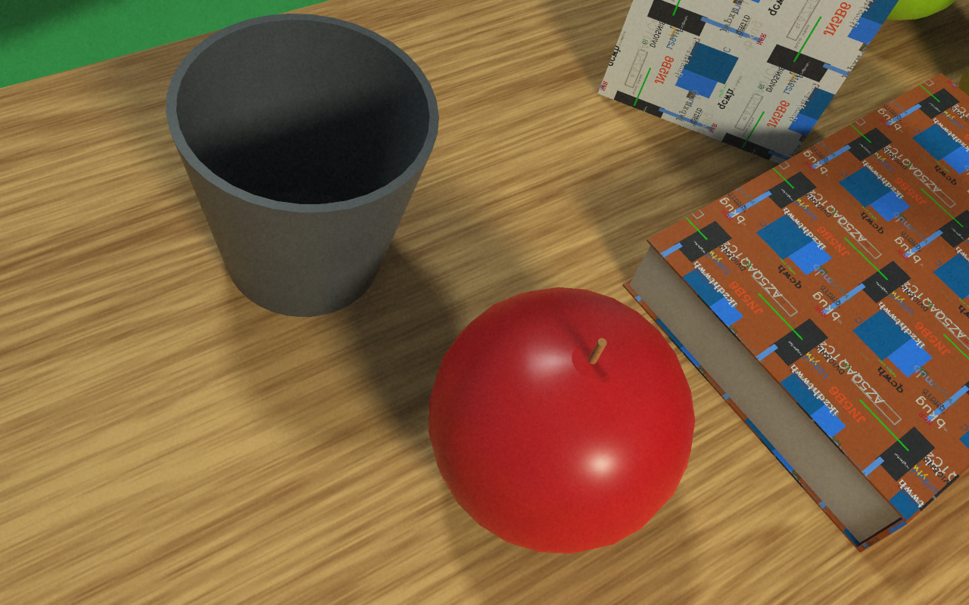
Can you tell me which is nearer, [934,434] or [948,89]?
[934,434]

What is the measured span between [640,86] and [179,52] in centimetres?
19.9

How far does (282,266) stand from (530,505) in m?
0.111

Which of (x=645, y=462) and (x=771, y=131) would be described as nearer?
(x=645, y=462)

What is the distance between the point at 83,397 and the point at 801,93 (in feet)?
0.983

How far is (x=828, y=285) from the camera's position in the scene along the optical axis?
349 millimetres

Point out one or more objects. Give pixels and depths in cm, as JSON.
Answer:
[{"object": "book", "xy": [839, 308], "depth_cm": 34.4}]

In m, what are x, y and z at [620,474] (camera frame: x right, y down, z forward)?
(0.037, 0.047, 0.257)

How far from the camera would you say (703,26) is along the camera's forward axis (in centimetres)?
38.1

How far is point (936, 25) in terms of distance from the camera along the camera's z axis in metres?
0.500

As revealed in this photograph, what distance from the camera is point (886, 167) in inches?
15.29

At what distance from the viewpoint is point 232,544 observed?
0.292 m

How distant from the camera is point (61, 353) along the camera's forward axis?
0.316 meters

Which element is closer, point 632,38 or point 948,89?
point 632,38

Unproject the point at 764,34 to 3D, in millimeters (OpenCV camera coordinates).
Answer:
(112, -107, 374)

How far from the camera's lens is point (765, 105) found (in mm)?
400

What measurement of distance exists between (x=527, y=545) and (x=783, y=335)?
12.5cm

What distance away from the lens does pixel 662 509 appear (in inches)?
12.73
